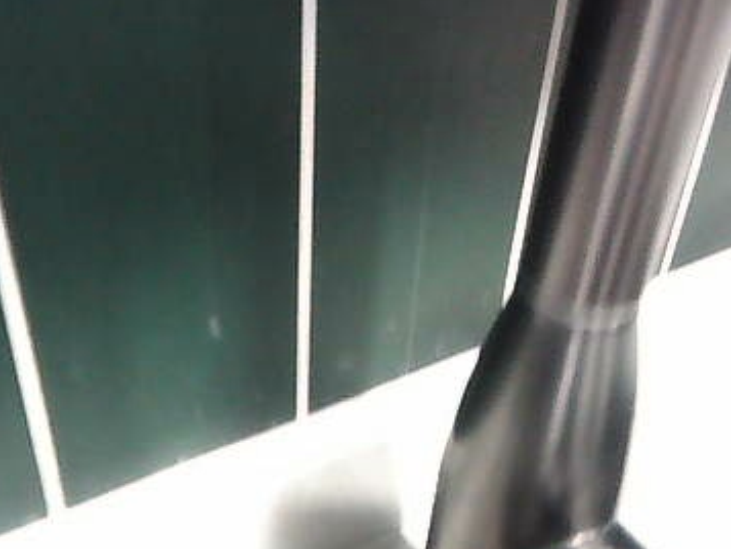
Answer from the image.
- farther object (the surface at (365, 324) | the surface at (207, 13)): surface at (365, 324)
- the surface at (64, 191) depth estimate (cm): 19.8
- distance camera to the surface at (480, 384) (cm): 20.3
- the surface at (729, 285) range from camera (cm): 37.4
- the surface at (138, 27)/the surface at (369, 107) closer to camera: surface at (138, 27)
